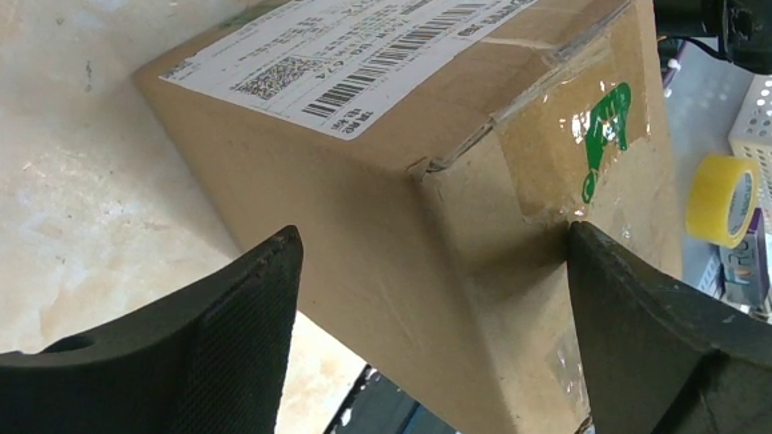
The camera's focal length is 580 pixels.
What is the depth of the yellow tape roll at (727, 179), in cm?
67.3
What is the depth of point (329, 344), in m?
0.339
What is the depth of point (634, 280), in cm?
10.5
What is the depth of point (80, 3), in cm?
21.6
